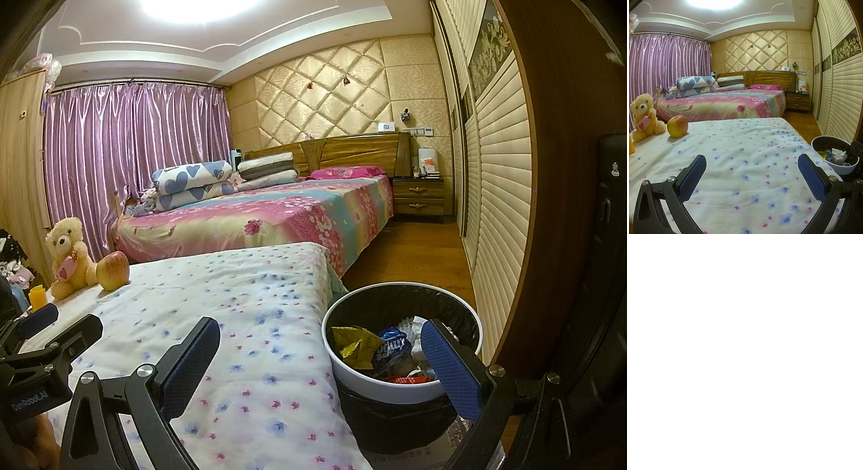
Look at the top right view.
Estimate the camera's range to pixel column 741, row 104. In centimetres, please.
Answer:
83.0 centimetres
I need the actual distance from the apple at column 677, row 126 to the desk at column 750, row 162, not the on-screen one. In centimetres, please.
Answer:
28.9 centimetres
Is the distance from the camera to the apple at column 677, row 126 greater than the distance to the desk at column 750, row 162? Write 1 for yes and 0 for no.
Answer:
1
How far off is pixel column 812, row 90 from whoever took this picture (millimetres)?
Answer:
2295 millimetres
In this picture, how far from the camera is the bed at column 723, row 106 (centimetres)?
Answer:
86.5 centimetres
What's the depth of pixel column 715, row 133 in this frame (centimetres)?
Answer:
39.5 centimetres
